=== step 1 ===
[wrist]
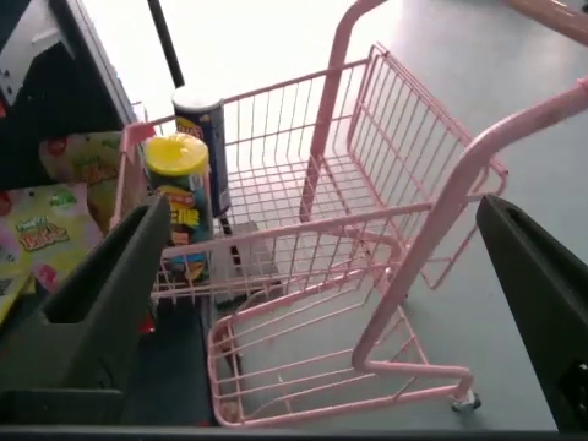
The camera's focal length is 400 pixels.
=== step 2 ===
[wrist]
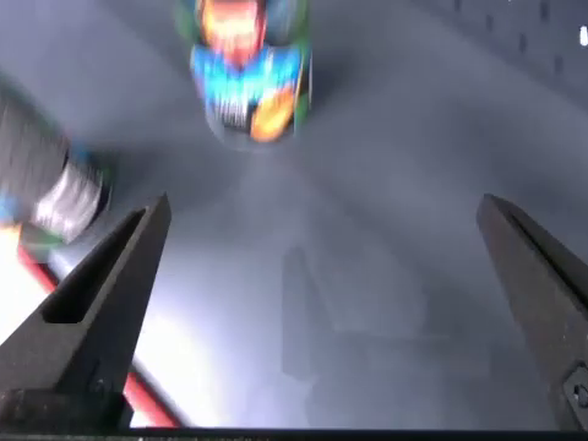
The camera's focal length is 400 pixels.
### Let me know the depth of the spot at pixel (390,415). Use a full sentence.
From the lens, the spot at pixel (390,415) is about 18.4 cm away.

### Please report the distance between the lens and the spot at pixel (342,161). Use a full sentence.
In this image, the depth of the spot at pixel (342,161) is roughly 23.3 cm.

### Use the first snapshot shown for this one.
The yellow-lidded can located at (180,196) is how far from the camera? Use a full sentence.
The yellow-lidded can located at (180,196) has a depth from the camera of 45.5 cm.

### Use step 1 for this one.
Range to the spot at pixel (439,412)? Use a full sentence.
The distance between the lens and the spot at pixel (439,412) is 99.0 cm.

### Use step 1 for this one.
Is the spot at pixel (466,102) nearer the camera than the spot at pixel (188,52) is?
yes

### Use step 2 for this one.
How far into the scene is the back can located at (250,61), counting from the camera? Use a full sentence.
The distance between the camera and the back can located at (250,61) comes out to 17.5 cm.

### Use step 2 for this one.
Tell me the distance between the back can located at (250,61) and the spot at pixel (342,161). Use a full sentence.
In the real scene, the back can located at (250,61) and the spot at pixel (342,161) are separated by 8.2 cm, point to point.

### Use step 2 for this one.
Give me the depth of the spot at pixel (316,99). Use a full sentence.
The spot at pixel (316,99) appears at a camera distance of 24.7 cm.

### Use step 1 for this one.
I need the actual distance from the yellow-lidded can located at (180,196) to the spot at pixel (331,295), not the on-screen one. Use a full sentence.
From the yellow-lidded can located at (180,196) to the spot at pixel (331,295) it is 82.4 cm.

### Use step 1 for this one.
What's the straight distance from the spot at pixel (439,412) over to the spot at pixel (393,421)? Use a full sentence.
The direct distance between the spot at pixel (439,412) and the spot at pixel (393,421) works out to 11.9 cm.

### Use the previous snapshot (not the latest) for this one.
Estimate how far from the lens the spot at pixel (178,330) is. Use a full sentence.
The range from the camera to the spot at pixel (178,330) is 105.2 cm.

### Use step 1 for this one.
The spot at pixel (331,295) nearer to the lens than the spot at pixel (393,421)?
no

